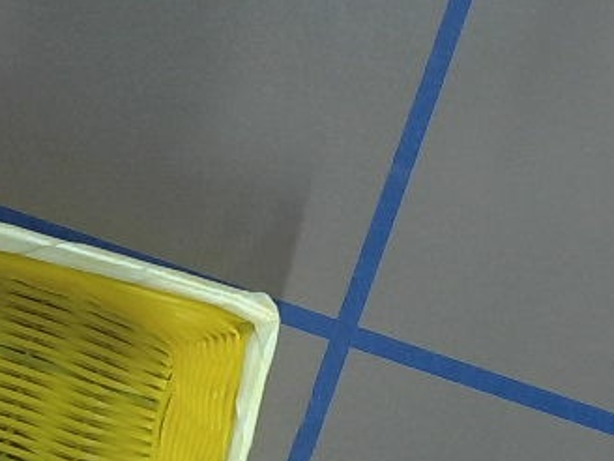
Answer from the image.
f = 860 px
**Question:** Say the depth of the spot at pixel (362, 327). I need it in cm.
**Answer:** The camera is 40.0 centimetres from the spot at pixel (362, 327).

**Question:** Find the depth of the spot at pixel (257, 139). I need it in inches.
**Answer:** 15.5 inches, roughly.

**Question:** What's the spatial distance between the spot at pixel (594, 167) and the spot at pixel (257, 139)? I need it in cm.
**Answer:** That's roughly 15.9 centimetres.

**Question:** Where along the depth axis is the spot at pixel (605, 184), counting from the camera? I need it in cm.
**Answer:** Roughly 40.8 centimetres from the viewpoint.

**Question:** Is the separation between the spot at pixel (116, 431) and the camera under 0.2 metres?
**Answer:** No

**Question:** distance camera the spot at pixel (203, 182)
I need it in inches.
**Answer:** Maybe 15.5 inches.

